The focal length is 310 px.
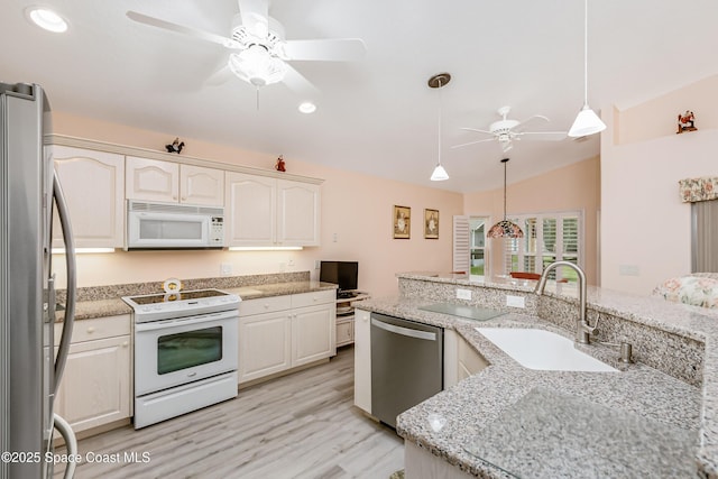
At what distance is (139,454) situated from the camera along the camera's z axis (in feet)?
6.61

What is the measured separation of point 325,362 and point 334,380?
0.45 metres

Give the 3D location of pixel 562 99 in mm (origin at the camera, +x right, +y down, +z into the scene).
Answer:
(2059, -1418, 3121)

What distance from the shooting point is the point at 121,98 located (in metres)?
2.37

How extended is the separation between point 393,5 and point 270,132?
1.76 meters

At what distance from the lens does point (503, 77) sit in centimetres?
266

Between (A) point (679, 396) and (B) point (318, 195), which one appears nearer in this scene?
(A) point (679, 396)

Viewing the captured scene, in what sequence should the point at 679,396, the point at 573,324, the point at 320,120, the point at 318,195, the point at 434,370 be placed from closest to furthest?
the point at 679,396
the point at 573,324
the point at 434,370
the point at 320,120
the point at 318,195

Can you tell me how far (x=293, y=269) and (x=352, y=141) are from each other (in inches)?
66.8

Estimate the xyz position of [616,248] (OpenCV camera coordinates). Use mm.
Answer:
(2853, 99, 3420)

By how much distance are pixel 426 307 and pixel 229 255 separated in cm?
221

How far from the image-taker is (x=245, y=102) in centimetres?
265

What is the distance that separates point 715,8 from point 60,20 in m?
4.15

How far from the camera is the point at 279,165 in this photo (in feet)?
11.4

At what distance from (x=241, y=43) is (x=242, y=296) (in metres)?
2.06

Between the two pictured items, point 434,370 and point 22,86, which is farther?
point 434,370

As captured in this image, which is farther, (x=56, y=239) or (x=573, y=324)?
(x=56, y=239)

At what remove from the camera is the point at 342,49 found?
59.4 inches

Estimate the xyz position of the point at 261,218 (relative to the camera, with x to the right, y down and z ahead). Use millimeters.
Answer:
(-1016, -223, 3230)

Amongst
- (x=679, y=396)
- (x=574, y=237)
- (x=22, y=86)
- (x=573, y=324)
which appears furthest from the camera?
(x=574, y=237)

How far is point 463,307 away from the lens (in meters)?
2.25

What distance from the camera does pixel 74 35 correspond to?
1806mm

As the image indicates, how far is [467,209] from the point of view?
6453 millimetres
